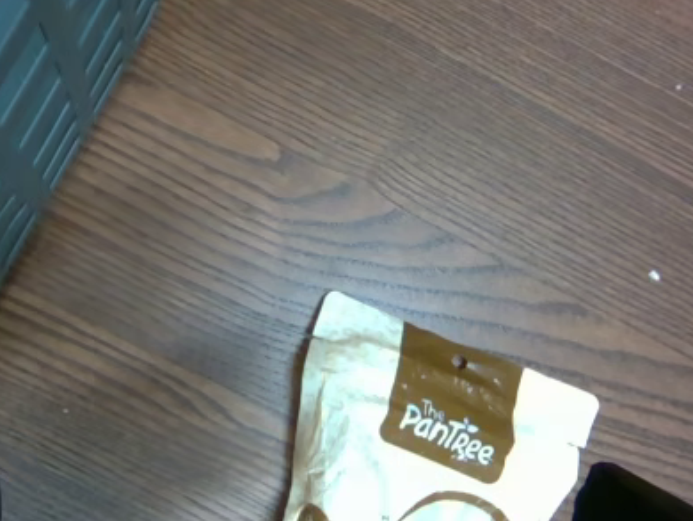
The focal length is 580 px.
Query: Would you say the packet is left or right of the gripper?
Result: Right.
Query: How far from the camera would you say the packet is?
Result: 27.7 centimeters.
